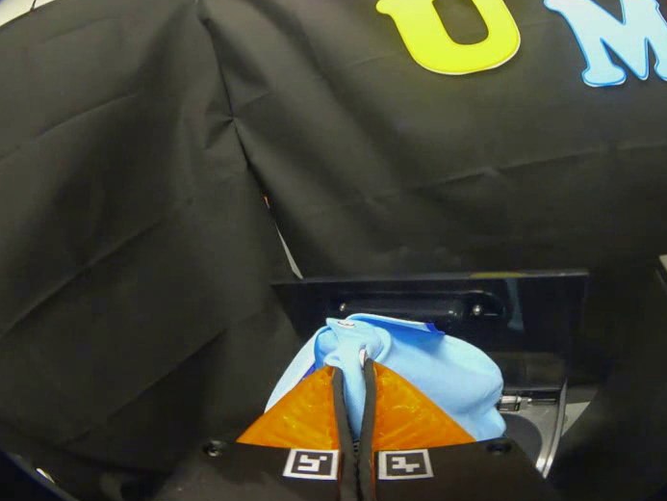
Between the small metal fitting located at x=512, y=404 and the surface at x=311, y=410, the nearer to the camera turns out to be the surface at x=311, y=410.
Relative to the camera, the washer located at x=555, y=435 sits at a depth of 24.0cm.
The surface at x=596, y=348 has a depth from the camera of 74.4cm.
The depth gap between the surface at x=501, y=408 and the farther surface at x=550, y=90 is 18.6cm.
The depth of the surface at x=223, y=373 is 75.5cm.
Looking through the camera, the surface at x=266, y=109 is about 74.7cm away.
The distance from the camera to the surface at x=109, y=235 is 58.3cm.
The real-world distance between the washer located at x=555, y=435 and the small metal fitting located at x=512, y=404 is approximately 8.5cm.
